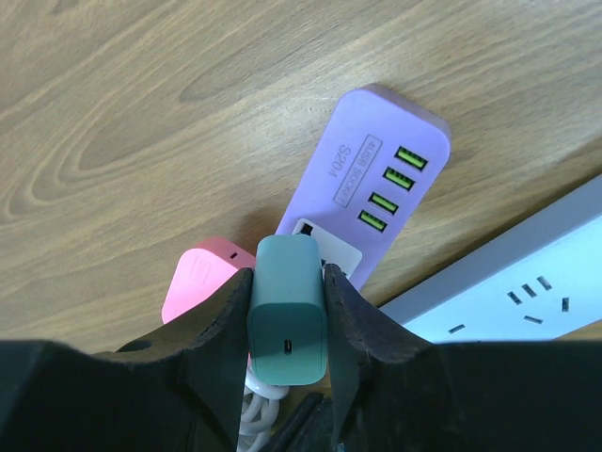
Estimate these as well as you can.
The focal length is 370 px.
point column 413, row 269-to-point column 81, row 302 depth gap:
10.2 centimetres
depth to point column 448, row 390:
3.3 centimetres
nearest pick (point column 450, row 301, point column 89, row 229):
point column 450, row 301
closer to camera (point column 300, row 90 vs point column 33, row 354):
point column 33, row 354
